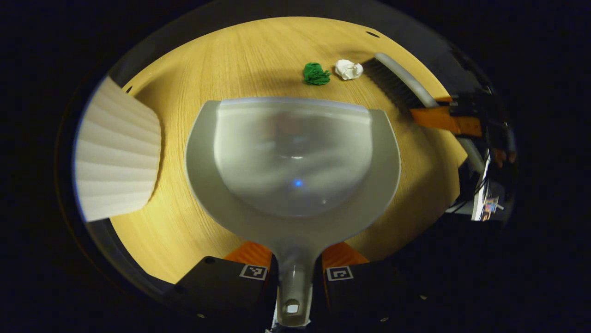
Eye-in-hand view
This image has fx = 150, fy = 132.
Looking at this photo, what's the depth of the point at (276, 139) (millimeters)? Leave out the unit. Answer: 160
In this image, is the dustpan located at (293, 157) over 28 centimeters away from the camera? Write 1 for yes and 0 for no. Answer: 0
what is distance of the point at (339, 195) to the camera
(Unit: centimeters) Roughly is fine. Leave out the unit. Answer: 15
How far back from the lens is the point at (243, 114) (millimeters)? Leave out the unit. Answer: 152
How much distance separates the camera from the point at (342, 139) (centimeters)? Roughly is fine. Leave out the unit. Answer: 16
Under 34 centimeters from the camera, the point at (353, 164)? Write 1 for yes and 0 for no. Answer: 1
